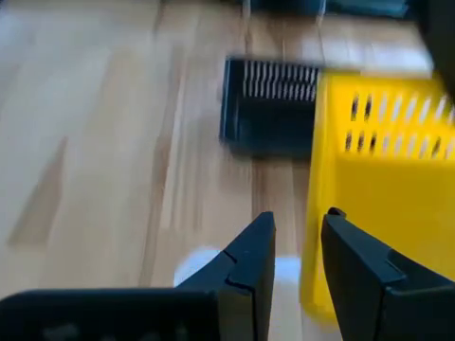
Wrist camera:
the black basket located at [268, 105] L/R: left
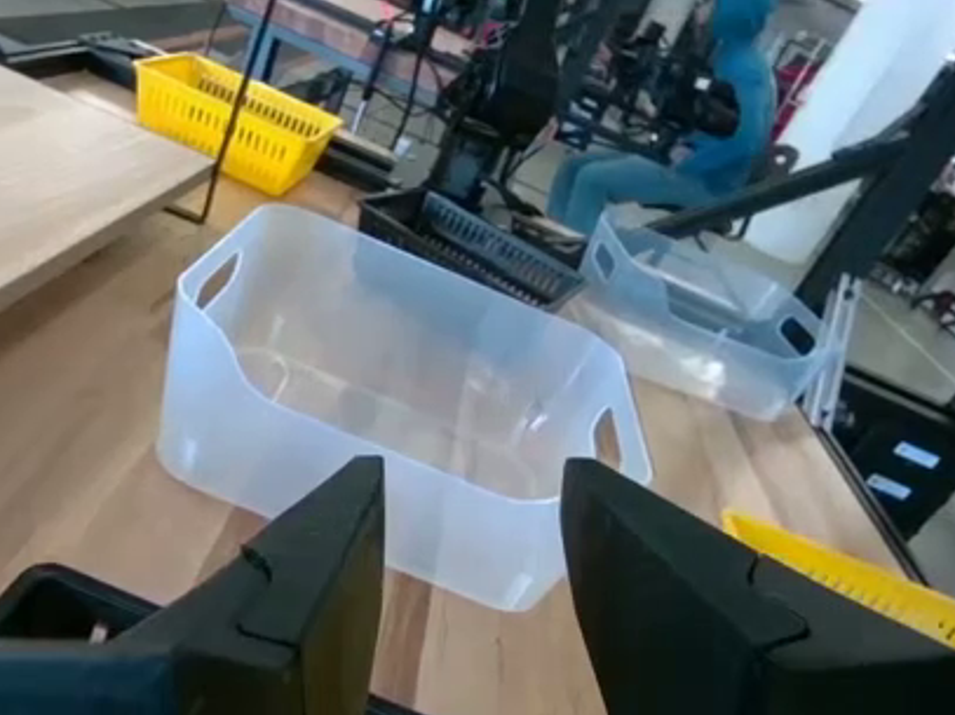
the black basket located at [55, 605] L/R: left
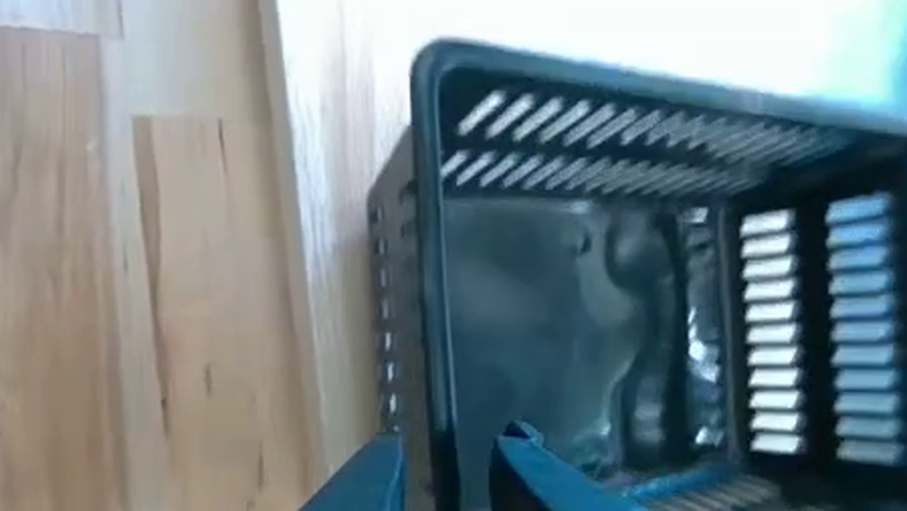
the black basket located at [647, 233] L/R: right
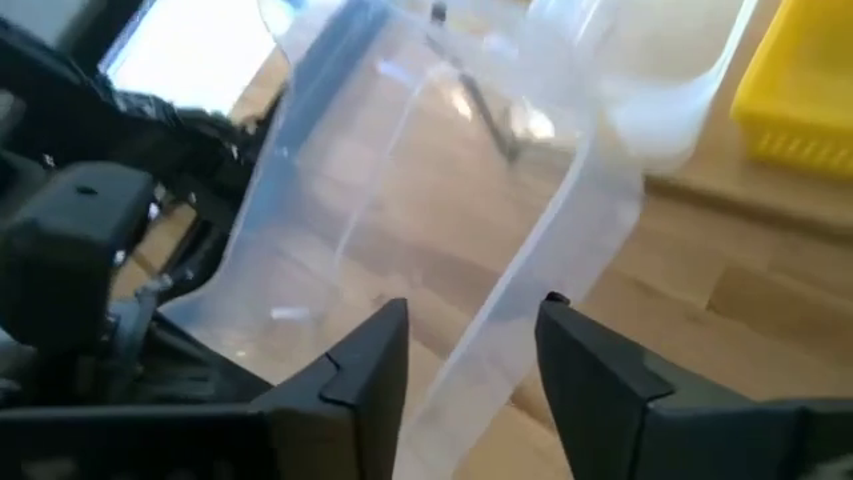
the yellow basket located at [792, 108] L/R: right
